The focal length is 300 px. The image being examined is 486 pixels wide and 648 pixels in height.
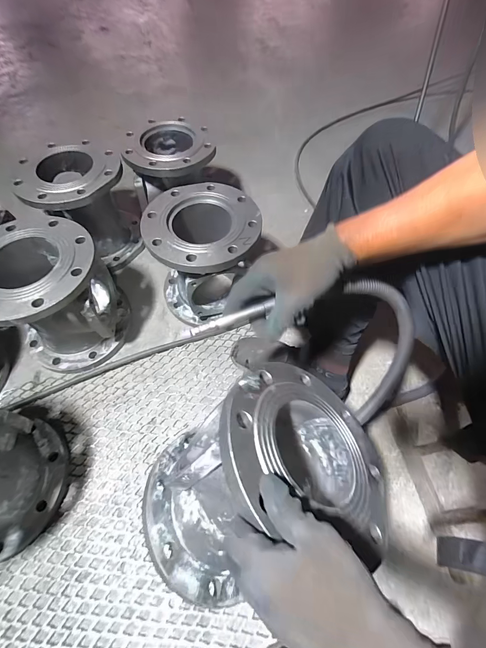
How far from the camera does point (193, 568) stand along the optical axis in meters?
0.423

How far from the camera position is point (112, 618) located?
0.502 m

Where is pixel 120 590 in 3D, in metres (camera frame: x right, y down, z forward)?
(-0.204, 0.441, 0.518)

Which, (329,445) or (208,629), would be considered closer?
(329,445)

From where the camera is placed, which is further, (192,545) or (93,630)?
(93,630)

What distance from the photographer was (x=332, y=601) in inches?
8.77

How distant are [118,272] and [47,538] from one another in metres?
0.601

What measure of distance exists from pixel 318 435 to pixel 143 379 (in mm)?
428

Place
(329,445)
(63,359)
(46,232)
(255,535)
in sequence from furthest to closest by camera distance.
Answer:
(63,359)
(46,232)
(329,445)
(255,535)

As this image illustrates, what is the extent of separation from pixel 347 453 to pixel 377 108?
1.536 metres

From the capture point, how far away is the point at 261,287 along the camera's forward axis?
35.2 cm

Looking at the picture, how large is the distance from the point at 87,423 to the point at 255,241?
1.708 ft

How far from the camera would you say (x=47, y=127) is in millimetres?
1228

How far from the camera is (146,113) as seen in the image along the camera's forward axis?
1566 millimetres

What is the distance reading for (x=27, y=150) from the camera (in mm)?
1135

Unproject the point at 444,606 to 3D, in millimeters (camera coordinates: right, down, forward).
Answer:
(332, 463, 512)

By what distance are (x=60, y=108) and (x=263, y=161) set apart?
1.029 meters

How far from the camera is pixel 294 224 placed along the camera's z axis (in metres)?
0.974

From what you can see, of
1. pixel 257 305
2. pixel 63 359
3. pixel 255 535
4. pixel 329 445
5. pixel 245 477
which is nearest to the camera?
pixel 255 535

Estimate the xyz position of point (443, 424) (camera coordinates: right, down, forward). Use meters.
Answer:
(0.433, 0.216, 0.656)

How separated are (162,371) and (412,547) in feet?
1.937

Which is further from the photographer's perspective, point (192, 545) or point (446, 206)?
point (192, 545)

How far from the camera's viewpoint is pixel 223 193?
64.6 cm
